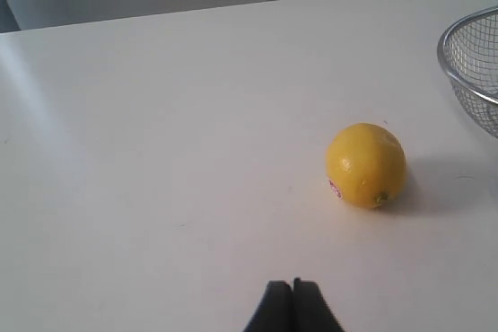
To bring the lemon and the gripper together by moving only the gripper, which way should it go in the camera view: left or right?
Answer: Right
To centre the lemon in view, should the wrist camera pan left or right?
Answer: Right
